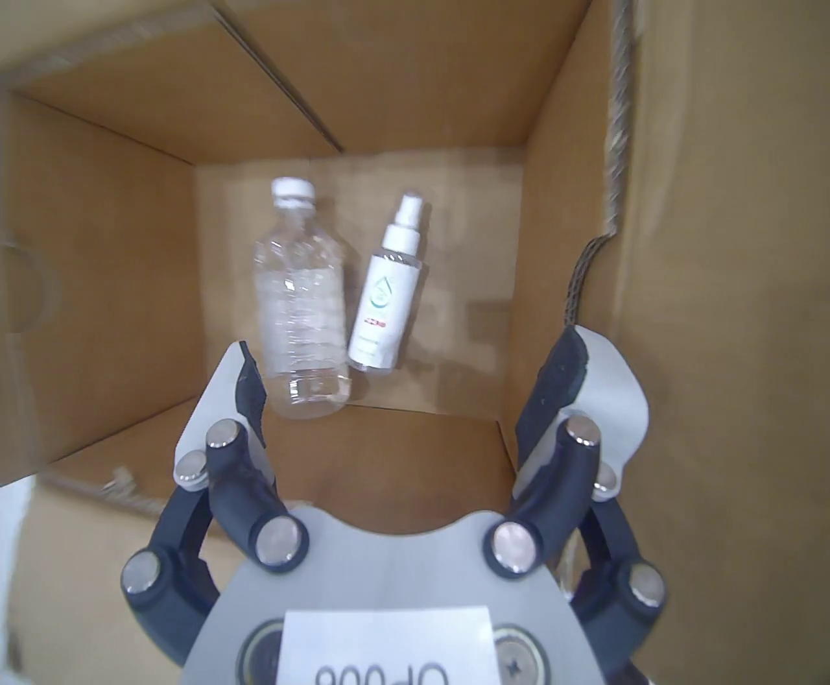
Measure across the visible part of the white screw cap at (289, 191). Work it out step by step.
True span: about 3.0 cm
Edges: (272, 191), (315, 191)
Span in pixels = 315 - 272 = 43 px
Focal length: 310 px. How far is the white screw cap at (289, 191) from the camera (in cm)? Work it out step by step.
Distance = focal length * true span / span in pixels = 310 * 3.0 / 43 = 21.6 cm
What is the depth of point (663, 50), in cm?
8.1
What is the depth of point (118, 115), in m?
0.180
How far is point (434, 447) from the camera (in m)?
0.236
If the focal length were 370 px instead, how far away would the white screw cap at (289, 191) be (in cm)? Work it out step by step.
Distance = focal length * true span / span in pixels = 370 * 3.0 / 43 = 25.8 cm
